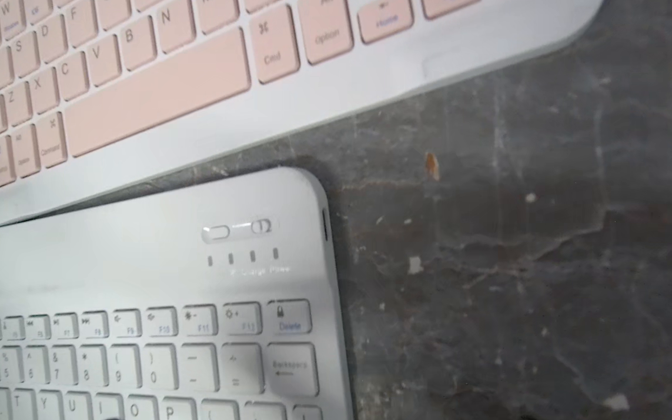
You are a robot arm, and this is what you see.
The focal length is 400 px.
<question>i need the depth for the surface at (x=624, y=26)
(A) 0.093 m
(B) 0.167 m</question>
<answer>(A) 0.093 m</answer>
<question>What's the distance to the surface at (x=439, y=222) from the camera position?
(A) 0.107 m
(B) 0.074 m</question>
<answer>(A) 0.107 m</answer>
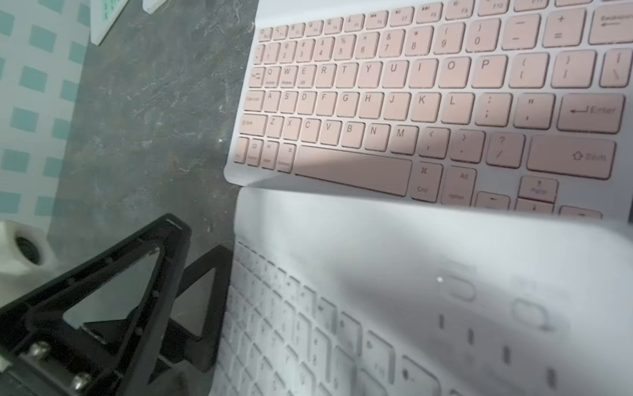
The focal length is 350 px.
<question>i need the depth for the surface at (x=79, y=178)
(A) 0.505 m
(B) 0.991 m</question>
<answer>(A) 0.505 m</answer>
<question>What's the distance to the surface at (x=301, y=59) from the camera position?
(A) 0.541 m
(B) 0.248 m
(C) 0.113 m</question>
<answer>(B) 0.248 m</answer>
